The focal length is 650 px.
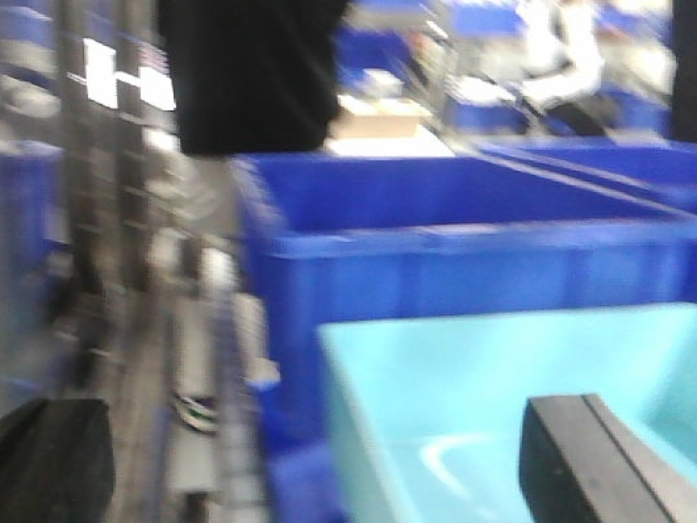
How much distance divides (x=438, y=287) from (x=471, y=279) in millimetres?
27

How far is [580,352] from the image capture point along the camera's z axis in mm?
537

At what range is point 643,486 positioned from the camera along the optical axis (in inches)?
3.58

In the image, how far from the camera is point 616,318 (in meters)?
0.537

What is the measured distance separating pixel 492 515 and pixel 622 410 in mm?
170

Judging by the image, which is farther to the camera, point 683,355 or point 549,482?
point 683,355

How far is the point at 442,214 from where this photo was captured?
0.889m

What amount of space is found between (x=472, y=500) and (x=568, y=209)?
363mm

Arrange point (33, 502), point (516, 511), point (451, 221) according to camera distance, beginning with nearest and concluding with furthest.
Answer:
point (33, 502)
point (516, 511)
point (451, 221)

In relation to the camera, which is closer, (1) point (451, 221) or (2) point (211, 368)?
(2) point (211, 368)

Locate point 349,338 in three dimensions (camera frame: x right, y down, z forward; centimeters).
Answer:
(0.0, 5.8, 48.8)

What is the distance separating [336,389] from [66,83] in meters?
0.541

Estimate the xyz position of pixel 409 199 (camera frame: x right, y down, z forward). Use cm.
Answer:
(8.2, -8.4, 87.9)

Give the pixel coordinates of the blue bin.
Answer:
(514, 425)

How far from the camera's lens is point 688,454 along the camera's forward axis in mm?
543

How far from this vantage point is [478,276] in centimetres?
51.3

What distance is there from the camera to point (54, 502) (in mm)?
89

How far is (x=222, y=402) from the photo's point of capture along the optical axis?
0.591 metres
